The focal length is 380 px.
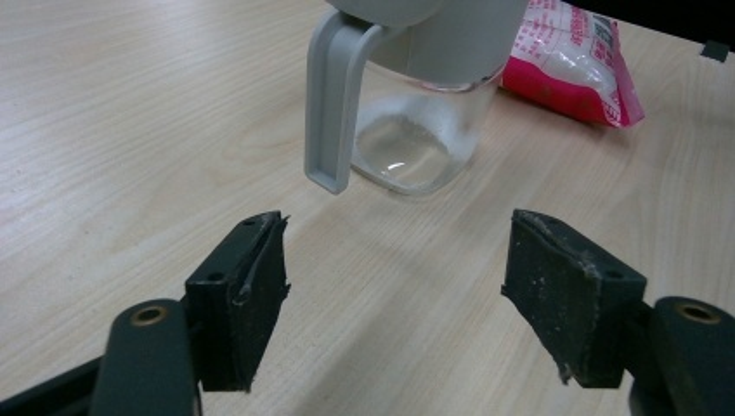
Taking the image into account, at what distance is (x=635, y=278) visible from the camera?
2.59 inches

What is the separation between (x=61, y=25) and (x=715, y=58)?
59.4cm

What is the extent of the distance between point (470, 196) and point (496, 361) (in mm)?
90

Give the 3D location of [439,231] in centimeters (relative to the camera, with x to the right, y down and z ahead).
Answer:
(3.6, 1.2, 18.9)

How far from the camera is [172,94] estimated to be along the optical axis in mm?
249

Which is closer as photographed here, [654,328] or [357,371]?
[654,328]

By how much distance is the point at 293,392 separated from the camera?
0.437 ft

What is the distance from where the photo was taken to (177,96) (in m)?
0.25

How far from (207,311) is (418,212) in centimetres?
14.1

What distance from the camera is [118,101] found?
239mm

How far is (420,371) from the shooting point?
0.465 feet

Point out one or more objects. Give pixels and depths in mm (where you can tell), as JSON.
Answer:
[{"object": "packet", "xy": [574, 52], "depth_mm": 244}, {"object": "jar", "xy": [416, 130]}]

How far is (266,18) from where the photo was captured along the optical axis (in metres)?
0.35

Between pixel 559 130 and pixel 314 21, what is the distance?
237 millimetres

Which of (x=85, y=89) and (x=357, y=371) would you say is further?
(x=85, y=89)

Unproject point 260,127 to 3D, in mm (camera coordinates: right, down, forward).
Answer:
(-66, -50, 234)

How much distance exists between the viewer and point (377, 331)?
0.15m

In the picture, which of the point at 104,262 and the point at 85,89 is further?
the point at 85,89
